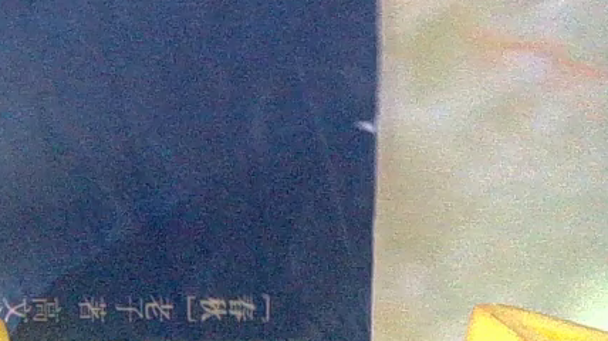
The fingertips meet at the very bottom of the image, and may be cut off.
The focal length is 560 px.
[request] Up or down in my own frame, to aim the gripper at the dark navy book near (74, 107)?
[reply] It's up in the gripper's frame.
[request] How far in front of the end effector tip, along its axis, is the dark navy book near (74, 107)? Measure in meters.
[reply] The dark navy book near (74, 107): 0.020 m.
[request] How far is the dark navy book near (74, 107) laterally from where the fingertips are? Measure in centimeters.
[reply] Roughly 2.8 cm left.
